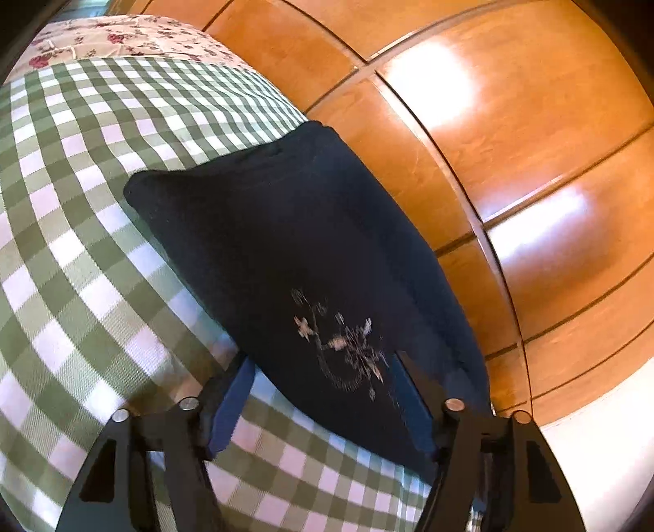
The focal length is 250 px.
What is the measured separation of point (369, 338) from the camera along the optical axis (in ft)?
0.664

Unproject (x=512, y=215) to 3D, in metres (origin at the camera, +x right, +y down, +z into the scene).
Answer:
(0.411, -0.144, 0.405)

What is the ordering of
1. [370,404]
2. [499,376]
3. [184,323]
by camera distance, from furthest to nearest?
1. [499,376]
2. [370,404]
3. [184,323]

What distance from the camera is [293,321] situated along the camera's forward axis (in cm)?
14.6

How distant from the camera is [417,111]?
0.365 metres

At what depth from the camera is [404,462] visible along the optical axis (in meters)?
0.164

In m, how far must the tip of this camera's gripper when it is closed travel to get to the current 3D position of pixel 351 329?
0.064

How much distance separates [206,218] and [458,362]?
38.2 cm

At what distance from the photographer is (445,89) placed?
320 mm

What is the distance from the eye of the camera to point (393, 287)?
0.913ft

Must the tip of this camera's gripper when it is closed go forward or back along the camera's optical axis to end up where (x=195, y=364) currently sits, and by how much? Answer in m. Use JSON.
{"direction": "back", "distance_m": 0.034}

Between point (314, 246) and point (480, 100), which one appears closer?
point (314, 246)

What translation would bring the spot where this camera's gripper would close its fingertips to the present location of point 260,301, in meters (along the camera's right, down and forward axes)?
(-0.031, -0.025, 0.001)

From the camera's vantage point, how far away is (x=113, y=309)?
0.075m

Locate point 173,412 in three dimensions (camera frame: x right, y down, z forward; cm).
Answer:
(-4.8, 4.2, 6.4)

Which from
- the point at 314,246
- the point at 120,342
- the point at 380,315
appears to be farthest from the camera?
the point at 380,315

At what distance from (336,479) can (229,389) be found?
0.095 m

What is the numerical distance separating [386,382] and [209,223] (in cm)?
17.4

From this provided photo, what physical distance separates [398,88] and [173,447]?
54.1cm

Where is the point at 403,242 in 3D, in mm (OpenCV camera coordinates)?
(100, -49, 285)

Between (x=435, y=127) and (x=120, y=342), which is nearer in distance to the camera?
(x=120, y=342)

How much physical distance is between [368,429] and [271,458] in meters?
0.080

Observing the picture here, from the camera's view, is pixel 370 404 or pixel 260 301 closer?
pixel 260 301

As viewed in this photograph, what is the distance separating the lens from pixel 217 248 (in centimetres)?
12.0

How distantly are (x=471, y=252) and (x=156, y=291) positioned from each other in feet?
1.854

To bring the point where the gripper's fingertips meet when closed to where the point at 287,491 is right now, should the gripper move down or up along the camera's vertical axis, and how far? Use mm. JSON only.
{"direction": "down", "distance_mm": 69}

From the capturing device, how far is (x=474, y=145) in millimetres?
362
